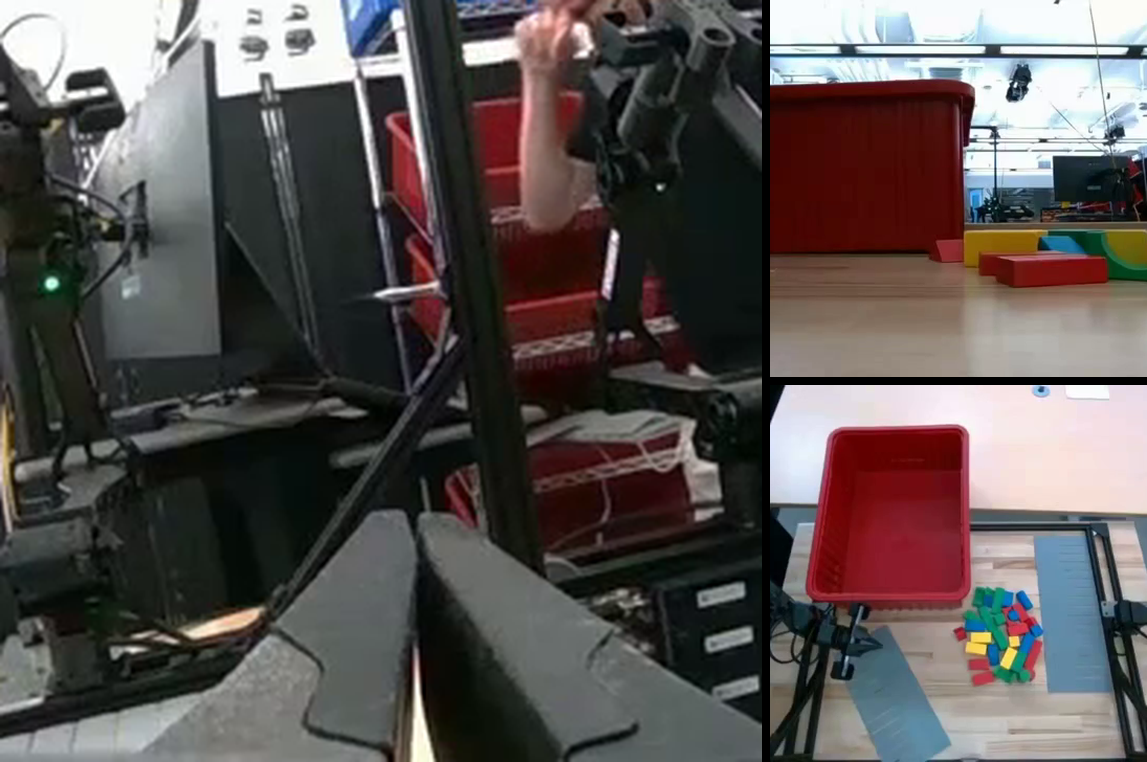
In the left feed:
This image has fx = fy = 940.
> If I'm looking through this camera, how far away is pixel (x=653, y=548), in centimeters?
85.3 centimeters
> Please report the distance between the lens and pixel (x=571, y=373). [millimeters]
2370 millimeters
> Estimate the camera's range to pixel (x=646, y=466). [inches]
93.2 inches
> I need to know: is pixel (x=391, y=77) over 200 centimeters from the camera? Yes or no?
Yes
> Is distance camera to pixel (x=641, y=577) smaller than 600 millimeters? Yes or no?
No
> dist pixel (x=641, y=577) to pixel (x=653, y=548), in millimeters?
46 millimeters
